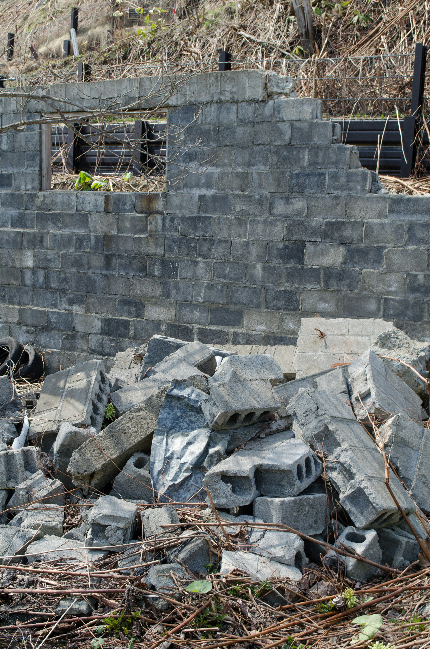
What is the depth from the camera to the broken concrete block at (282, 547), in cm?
321.1
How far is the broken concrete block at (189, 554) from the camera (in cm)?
326.4
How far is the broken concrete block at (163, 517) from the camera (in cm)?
352.3
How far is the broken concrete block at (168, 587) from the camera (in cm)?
310.5
